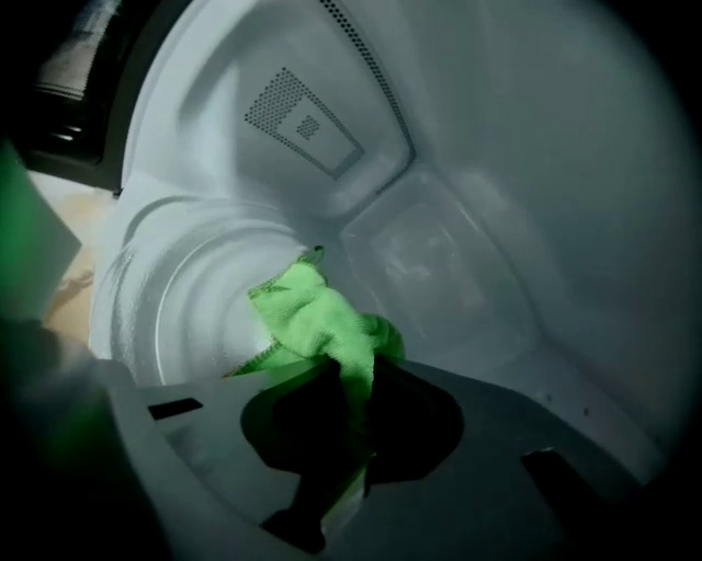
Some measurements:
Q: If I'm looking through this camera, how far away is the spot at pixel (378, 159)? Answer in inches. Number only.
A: 7.1
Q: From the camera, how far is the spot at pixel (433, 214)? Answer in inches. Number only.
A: 7.7
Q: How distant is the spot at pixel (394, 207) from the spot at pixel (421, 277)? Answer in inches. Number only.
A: 4.0
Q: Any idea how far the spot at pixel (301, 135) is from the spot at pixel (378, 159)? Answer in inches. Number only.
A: 3.9
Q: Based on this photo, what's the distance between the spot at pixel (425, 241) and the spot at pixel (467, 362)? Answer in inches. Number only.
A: 6.9
